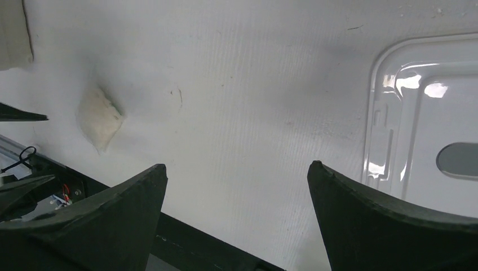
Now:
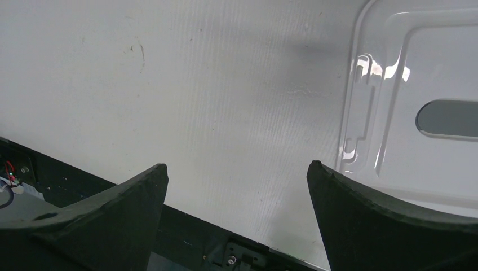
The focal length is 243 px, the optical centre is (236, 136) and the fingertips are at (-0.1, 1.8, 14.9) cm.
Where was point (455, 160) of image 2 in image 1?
out of view
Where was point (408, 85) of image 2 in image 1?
[425, 129]
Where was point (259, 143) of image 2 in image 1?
[284, 176]
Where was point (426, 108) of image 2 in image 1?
[447, 149]
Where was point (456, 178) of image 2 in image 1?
out of view
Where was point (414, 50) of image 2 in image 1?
[429, 96]
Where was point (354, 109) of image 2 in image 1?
[374, 149]
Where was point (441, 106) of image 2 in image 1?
[462, 149]
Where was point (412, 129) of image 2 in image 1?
[434, 169]
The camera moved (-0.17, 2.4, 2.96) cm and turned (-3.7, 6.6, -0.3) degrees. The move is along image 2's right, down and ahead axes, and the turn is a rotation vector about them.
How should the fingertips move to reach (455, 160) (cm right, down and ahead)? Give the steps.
Same point in image 1: out of view, so can't triangulate
Estimated depth ≈ 22.3 cm
Right of the camera ≈ 20.5 cm
Down from the camera ≈ 2.3 cm
From the fingertips = (right, down, depth) − fingertips = (20.5, 2.3, 22.3) − (-0.1, 1.8, 14.9) = (20.6, 0.5, 7.4) cm
Between the fingers? no
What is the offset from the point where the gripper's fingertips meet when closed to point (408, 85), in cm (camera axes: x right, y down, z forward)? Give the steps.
Same point in image 1: (425, 129)
Lens distortion: small
Without the rotation = (425, 129) rotated by (3.7, -6.6, 0.3) degrees = (384, 115)
Shift in y = 115 − 85 = 30 px
Pixels from centre = 115 − 136 = -21 px
Depth = (focal length × move down − pixels from centre × move ahead) ÷ shift = (243 × 2.4 − (-21) × 2.96) ÷ 30 = (583.2 − (-62.16)) ÷ 30 = 645.36 ÷ 30 = 21.5 cm
Right of the camera ≈ 15.5 cm
Down from the camera ≈ -4.5 cm
From the fingertips = (right, down, depth) − fingertips = (15.5, -4.5, 21.5) − (-0.1, 1.8, 14.9) = (15.6, -6.3, 6.6) cm
Between the fingers? no
